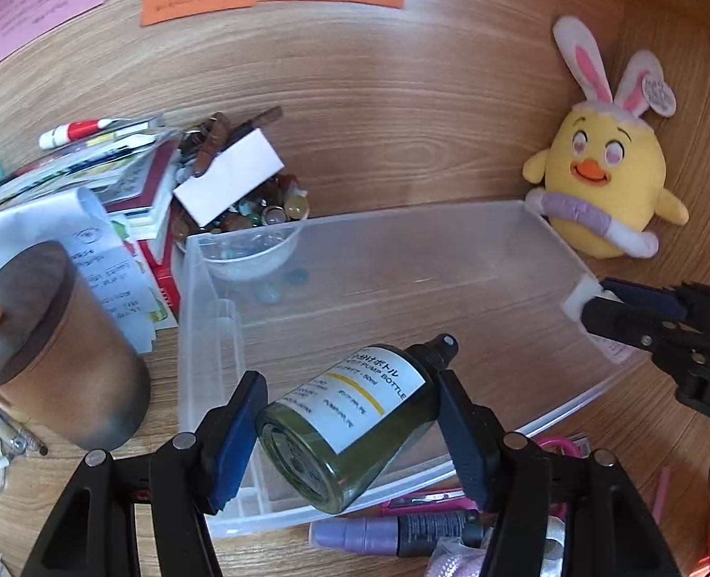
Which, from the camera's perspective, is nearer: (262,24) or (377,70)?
(262,24)

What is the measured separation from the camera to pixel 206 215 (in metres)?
0.204

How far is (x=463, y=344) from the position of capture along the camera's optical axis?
0.763 ft

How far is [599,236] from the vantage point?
252 millimetres

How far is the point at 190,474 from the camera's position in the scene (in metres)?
0.063

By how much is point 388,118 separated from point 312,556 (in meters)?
0.341

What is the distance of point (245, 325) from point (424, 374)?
0.163m

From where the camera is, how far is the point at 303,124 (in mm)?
256

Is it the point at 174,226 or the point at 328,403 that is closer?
the point at 328,403

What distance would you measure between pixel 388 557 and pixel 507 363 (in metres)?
0.159

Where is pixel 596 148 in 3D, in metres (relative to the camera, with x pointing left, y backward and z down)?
(-0.249, -0.243, -0.145)

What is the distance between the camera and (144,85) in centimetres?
18.0

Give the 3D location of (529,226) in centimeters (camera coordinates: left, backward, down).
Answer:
(-14.4, -23.7, -5.2)

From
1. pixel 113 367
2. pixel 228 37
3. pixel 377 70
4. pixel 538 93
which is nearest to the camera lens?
pixel 113 367

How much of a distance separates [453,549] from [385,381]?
9.7 cm

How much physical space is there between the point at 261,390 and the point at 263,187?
7.11 inches

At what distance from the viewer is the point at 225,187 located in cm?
20.0

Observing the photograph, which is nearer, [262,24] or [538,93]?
[262,24]

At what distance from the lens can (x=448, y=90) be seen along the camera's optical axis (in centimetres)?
26.7

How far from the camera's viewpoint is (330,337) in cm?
23.1

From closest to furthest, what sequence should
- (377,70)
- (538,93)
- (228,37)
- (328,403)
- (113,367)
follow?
(328,403)
(113,367)
(228,37)
(377,70)
(538,93)

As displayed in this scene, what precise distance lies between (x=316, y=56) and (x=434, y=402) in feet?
0.852

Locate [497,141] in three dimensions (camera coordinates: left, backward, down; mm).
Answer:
(-165, -324, -171)
